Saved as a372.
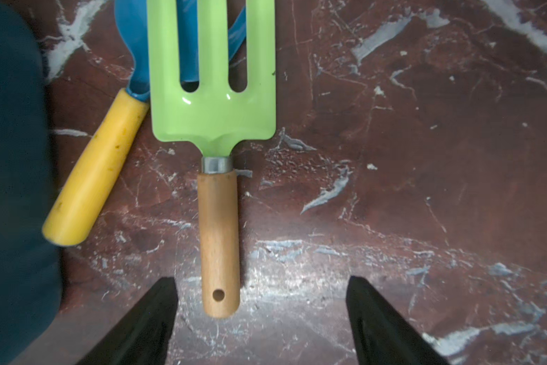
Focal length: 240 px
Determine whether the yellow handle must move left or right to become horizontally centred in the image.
right
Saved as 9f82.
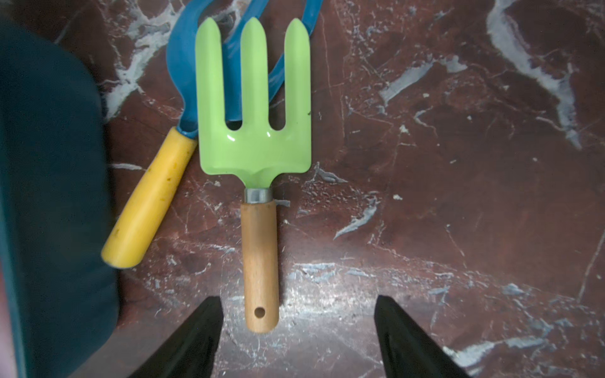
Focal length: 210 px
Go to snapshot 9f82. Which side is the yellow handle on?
left
